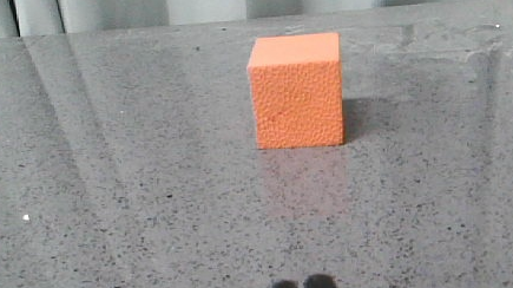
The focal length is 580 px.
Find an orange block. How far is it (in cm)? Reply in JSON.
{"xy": [295, 70], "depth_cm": 36.9}
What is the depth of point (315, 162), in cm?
37.3
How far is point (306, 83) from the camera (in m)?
0.372
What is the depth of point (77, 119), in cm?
47.1
